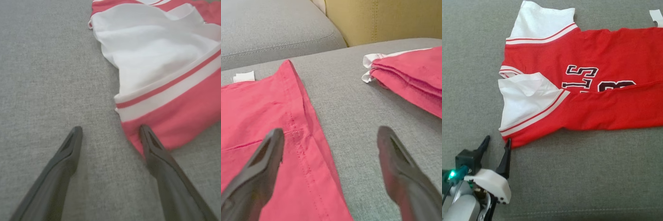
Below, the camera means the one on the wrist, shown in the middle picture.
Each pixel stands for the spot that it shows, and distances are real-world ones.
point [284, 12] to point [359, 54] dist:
0.44m
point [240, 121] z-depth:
0.21m
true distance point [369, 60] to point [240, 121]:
0.15m
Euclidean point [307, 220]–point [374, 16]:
0.47m
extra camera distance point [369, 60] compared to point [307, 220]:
0.13m
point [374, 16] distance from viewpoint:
0.51m
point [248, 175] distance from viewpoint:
0.08m
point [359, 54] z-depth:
0.36m
